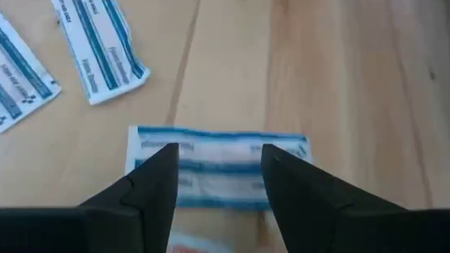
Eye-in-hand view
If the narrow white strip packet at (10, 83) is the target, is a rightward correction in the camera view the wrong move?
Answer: Yes
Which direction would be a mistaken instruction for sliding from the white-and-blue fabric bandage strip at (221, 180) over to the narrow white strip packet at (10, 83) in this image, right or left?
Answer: Right
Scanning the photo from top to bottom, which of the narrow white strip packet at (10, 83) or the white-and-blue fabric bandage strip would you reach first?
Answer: The narrow white strip packet
